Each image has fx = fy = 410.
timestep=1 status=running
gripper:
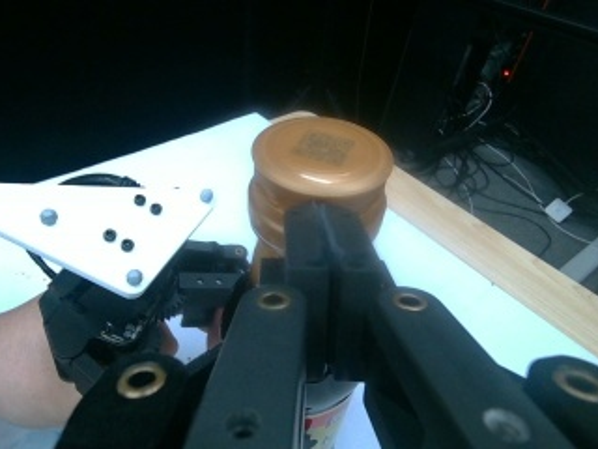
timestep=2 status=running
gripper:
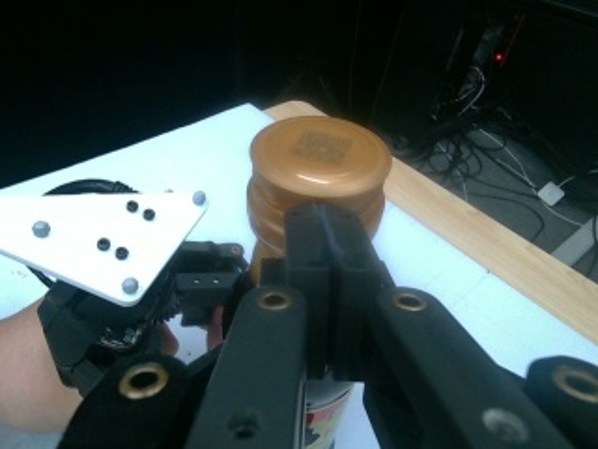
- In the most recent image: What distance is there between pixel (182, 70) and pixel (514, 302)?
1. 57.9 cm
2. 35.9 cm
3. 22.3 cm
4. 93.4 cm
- 4. 93.4 cm
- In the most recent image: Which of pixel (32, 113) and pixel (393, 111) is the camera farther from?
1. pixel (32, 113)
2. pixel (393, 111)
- 2. pixel (393, 111)
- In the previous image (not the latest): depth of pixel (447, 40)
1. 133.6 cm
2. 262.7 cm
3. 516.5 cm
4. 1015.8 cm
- 1. 133.6 cm
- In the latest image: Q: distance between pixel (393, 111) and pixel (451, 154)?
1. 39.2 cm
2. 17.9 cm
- 1. 39.2 cm
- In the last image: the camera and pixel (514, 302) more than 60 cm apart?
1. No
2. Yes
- 1. No
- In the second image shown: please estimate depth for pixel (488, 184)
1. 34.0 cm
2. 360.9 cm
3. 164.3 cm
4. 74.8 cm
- 3. 164.3 cm
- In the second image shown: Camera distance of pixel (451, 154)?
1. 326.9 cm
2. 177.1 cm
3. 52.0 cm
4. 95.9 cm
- 2. 177.1 cm
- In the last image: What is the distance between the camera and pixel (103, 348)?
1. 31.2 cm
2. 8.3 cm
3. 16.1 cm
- 3. 16.1 cm
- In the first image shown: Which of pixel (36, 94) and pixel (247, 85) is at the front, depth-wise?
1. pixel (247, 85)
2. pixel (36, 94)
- 2. pixel (36, 94)
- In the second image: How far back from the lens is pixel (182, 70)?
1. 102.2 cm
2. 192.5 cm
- 1. 102.2 cm
